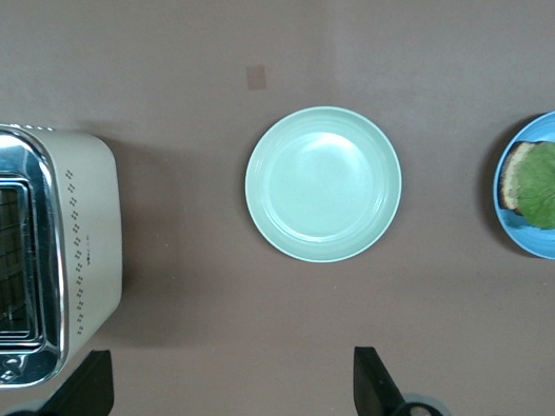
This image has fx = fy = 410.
[request] A crop window starts centred on the image; to move it farther from the toaster, should it slide left or right?
[reply] right
[request] Would a small move of the gripper to the camera's left take it farther from the toaster?
[reply] no
